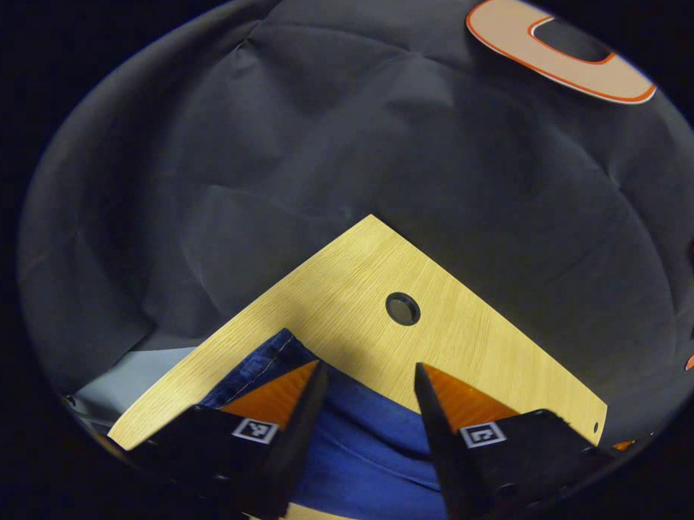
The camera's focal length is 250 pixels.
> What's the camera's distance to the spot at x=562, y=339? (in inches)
13.1 in
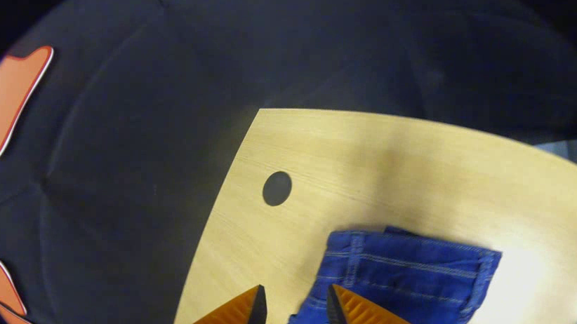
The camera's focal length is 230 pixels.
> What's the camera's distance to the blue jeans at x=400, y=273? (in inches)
6.4 in
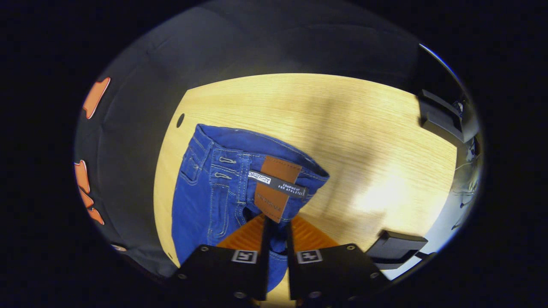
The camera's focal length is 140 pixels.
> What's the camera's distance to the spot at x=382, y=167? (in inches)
4.5 in
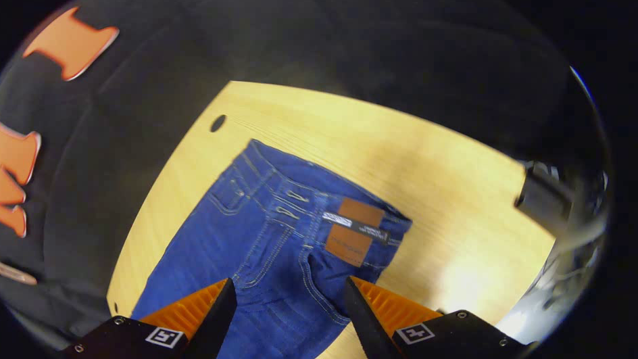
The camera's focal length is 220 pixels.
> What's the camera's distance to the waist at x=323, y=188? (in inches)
10.2 in
